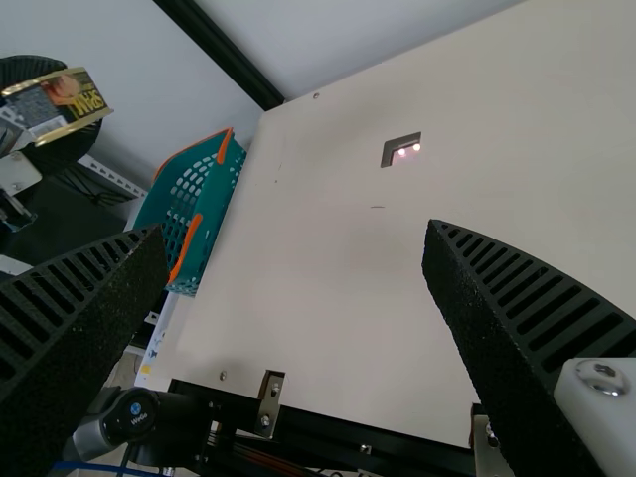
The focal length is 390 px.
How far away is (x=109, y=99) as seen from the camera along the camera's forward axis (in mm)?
1080

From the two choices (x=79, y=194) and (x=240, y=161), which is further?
(x=79, y=194)

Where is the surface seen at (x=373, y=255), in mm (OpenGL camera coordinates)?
(72, -24, -522)

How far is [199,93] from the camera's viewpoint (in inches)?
38.31

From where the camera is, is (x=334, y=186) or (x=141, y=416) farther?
(x=334, y=186)

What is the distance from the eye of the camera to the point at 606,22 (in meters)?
0.47

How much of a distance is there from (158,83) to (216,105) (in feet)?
0.49

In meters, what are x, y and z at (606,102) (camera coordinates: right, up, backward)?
(0.314, 0.147, -0.421)

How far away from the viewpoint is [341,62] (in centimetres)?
79.0

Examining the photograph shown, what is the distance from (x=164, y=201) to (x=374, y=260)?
2.109 ft

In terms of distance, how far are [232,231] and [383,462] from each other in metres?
0.50

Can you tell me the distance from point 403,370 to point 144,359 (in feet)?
3.48

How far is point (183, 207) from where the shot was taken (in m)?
0.99

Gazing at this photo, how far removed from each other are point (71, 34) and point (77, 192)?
1.885ft

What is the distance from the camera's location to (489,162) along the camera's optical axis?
1.566 feet

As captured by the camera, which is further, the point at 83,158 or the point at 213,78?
the point at 83,158

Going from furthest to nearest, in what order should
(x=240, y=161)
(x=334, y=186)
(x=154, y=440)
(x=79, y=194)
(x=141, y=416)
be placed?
(x=79, y=194) > (x=240, y=161) > (x=334, y=186) > (x=154, y=440) > (x=141, y=416)

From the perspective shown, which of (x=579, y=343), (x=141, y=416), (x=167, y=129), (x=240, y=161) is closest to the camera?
(x=579, y=343)

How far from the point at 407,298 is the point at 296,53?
1.907 feet

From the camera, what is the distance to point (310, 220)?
0.63 meters

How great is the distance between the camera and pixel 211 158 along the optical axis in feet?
3.23

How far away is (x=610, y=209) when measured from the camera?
0.37m

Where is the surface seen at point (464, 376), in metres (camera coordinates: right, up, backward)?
(0.144, -0.136, -0.383)
